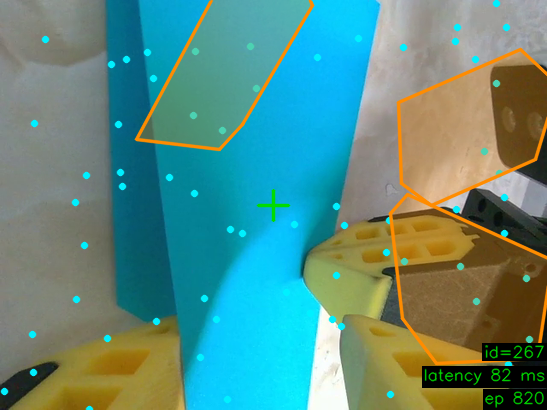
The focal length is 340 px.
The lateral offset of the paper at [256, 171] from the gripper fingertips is 0.5 centimetres left.
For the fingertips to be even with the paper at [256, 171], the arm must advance 3.5 centimetres.
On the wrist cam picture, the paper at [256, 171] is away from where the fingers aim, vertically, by 3.4 centimetres up.
